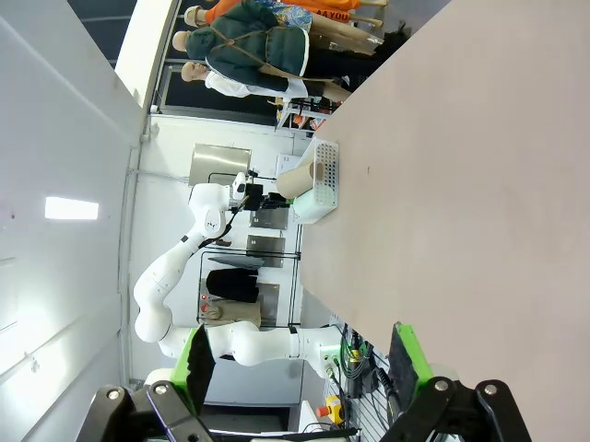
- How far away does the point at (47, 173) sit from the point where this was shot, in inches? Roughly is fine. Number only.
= 77
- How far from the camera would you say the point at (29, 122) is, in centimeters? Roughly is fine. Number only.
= 158
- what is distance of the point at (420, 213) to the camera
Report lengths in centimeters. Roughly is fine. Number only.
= 50
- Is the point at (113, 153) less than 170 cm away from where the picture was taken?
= No
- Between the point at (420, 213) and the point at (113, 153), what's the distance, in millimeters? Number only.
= 3581
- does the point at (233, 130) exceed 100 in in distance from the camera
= Yes
